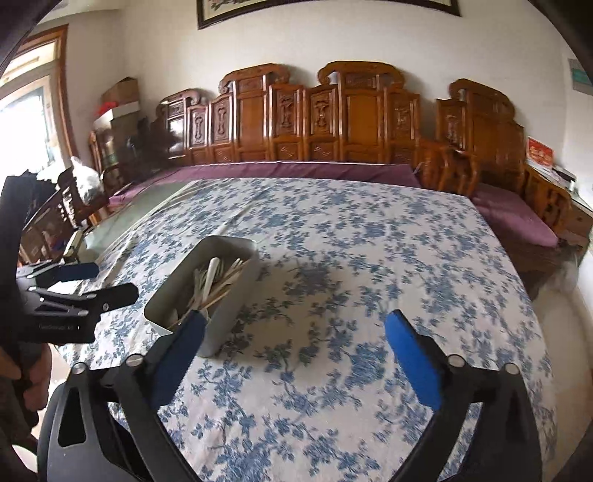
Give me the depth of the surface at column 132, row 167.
Roughly 1.445 metres from the viewpoint.
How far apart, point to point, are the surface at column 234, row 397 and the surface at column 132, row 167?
~1.962 metres
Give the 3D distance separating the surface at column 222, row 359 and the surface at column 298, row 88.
roughly 1.438 metres
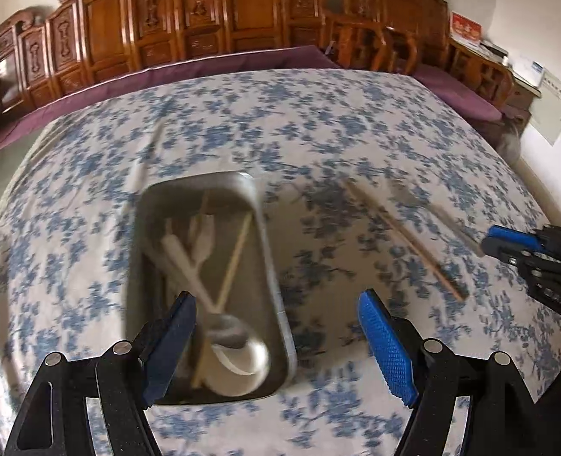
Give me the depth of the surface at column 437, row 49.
Roughly 1.088 metres from the viewpoint.
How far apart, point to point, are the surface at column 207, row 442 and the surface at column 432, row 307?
~0.248 metres
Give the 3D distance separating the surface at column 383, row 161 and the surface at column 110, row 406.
roughly 0.404 metres
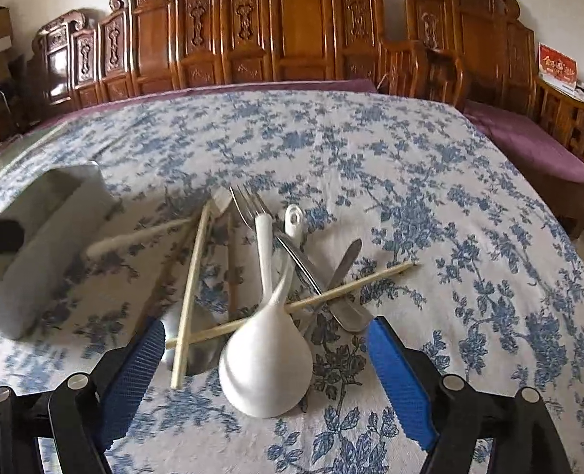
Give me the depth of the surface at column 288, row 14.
Roughly 1.014 metres from the viewpoint.
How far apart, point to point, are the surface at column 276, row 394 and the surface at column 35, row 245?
~0.227 metres
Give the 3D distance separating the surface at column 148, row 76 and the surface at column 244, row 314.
roughly 1.448 metres
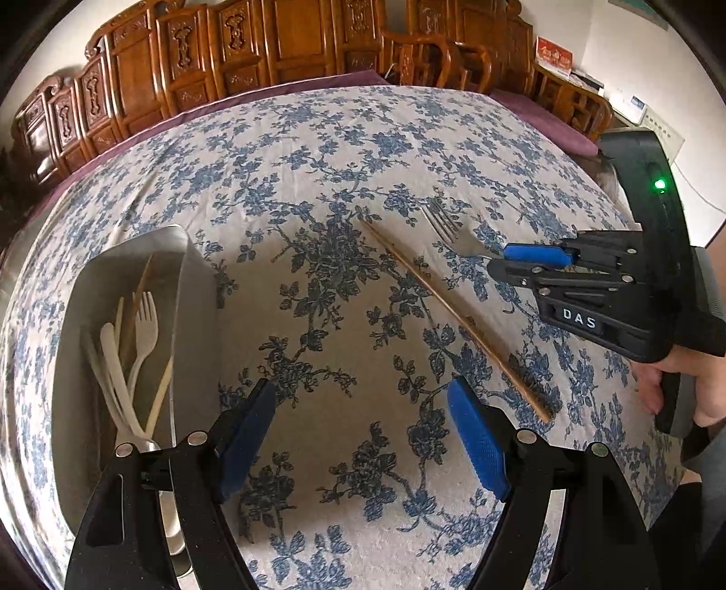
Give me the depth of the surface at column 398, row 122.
Roughly 0.336 metres from the viewpoint.
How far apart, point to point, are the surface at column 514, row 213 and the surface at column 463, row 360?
~0.175 metres
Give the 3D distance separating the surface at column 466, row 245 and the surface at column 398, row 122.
roughly 0.249 metres
